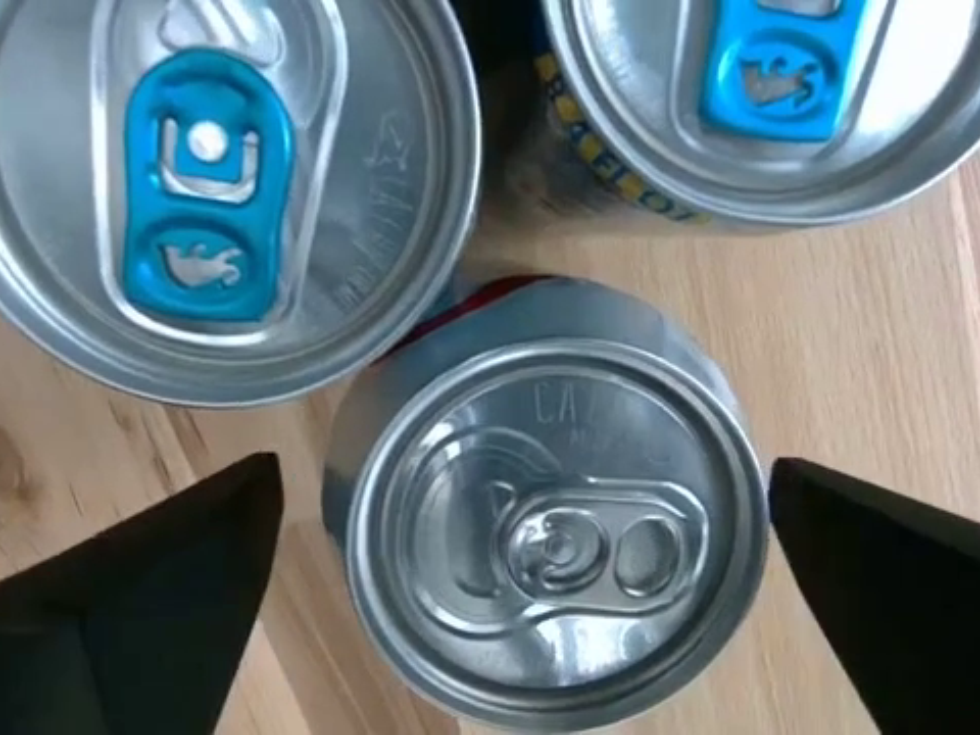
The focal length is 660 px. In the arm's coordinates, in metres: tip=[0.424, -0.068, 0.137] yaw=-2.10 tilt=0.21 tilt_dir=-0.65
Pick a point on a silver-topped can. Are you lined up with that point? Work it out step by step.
Silver-topped can: at (760, 113)
Going straight down, the gripper lands at: (544, 479)
Gap right in the picture ≈ 0.016 m
Gap up in the picture ≈ 0.050 m
Picture right, in the arm's axes = (cos(yaw), sin(yaw)) = (cos(-2.10), sin(-2.10)) = (-0.505, -0.863)
Picture up, in the arm's axes = (-sin(yaw), cos(yaw)) = (0.863, -0.505)
Move = gap right × picture right + gap up × picture up = 0.016 × (-0.505, -0.863) + 0.050 × (0.863, -0.505) = (0.035, -0.039) m
Target = tip + move = (0.424, -0.068) + (0.035, -0.039) = (0.459, -0.107) m
Length of the move = √(0.035² + (-0.039)²) = 0.052 m
Lined up (within 0.02 m)? 0.052 ≥ 0.02, so no
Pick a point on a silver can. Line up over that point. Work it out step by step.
Silver can: at (546, 497)
Going straight down, the gripper lands at: (544, 479)
Gap right in the picture ≈ -0.004 m
Gap up in the picture ≈ 0.006 m, after correcting for the viewing angle (in raw pixels, the point is below the landing spot)
Picture right, in the arm's axes = (cos(yaw), sin(yaw)) = (cos(-2.10), sin(-2.10)) = (-0.505, -0.863)
Picture up, in the arm's axes = (-sin(yaw), cos(yaw)) = (0.863, -0.505)
Move = gap right × picture right + gap up × picture up = -0.004 × (-0.505, -0.863) + 0.006 × (0.863, -0.505) = (0.007, 0.000) m
Target = tip + move = (0.424, -0.068) + (0.007, 0.000) = (0.431, -0.068) m
Length of the move = √(0.007² + 0.000²) = 0.007 m
Lined up before moving (within 0.02 m)? 0.007 < 0.02, so yes
